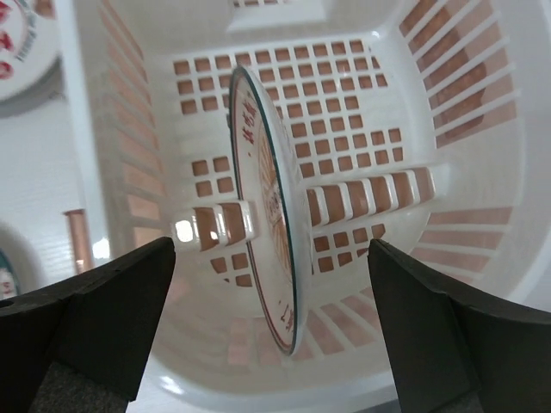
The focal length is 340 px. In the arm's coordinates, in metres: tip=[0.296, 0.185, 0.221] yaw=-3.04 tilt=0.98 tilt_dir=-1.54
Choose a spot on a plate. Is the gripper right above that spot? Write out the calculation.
Plate: at (291, 238)
Going straight down, the gripper lands at: (259, 244)
Gap right in the picture: about 0.010 m
Gap up in the picture: about 0.004 m
Picture right, in the arm's axes = (cos(yaw), sin(yaw)) = (cos(-3.04), sin(-3.04)) = (-0.995, -0.101)
Picture up, in the arm's axes = (-sin(yaw), cos(yaw)) = (0.101, -0.995)
Move = gap right * picture right + gap up * picture up = 0.010 * (-0.995, -0.101) + 0.004 * (0.101, -0.995) = (-0.010, -0.005) m
Target = tip + move = (0.296, 0.185) + (-0.010, -0.005) = (0.286, 0.180) m
Distance to move = sqrt((-0.010)^2 + (-0.005)^2) = 0.011 m
Lined up (within 0.02 m)? 0.011 < 0.02, so yes
